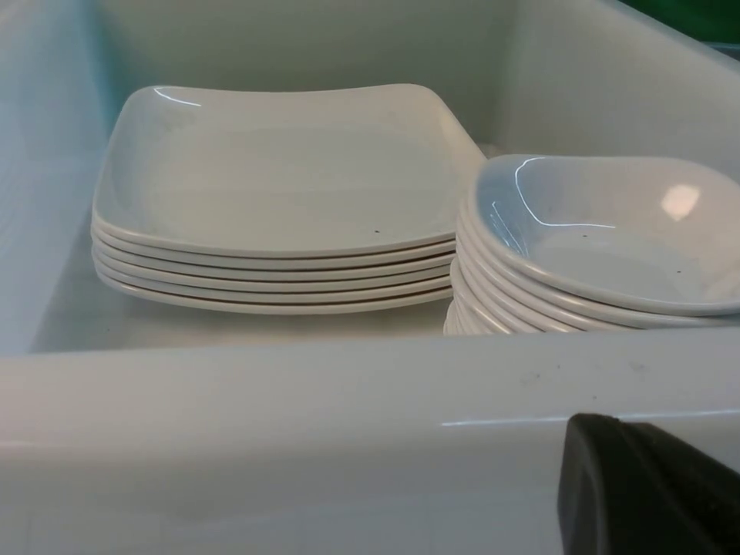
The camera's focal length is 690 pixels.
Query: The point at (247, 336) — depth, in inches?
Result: 14.7 in
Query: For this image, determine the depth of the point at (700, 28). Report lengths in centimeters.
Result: 62.8 cm
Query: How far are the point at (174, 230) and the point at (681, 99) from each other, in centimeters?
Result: 28.0 cm
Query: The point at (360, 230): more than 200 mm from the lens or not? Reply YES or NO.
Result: YES
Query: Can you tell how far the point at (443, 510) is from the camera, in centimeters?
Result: 12.2 cm
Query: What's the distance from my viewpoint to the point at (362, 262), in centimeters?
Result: 35.6 cm
